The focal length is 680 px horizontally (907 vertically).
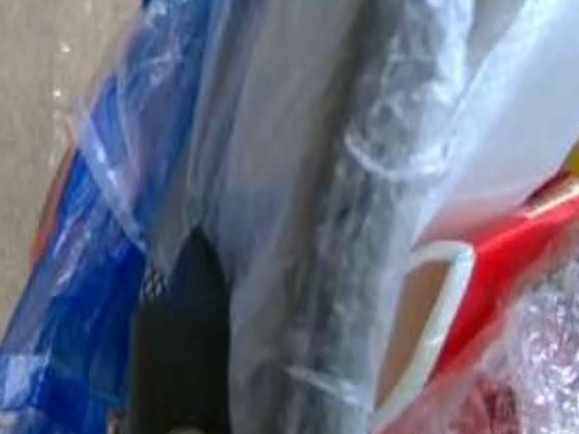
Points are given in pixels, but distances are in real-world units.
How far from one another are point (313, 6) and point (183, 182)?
0.045 meters

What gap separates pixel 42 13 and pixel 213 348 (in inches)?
15.32

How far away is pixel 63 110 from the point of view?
1.481 feet

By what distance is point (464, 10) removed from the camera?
90 millimetres

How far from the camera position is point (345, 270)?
86 mm

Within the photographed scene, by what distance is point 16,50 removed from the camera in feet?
1.414

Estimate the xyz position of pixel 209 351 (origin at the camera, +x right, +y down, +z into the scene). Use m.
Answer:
(-0.013, 0.017, 0.111)

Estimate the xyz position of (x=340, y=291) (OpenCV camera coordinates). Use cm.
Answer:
(0.6, 0.7, 8.6)

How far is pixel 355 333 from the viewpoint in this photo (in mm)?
87

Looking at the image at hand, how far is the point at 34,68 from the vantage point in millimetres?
439

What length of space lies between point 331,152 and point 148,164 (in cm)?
6.2

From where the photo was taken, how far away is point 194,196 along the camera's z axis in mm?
131

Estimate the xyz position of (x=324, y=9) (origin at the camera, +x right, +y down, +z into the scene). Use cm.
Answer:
(0.4, -2.2, 9.9)

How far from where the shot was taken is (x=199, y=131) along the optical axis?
13.3cm

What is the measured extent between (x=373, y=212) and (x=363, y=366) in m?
0.015

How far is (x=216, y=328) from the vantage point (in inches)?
4.44
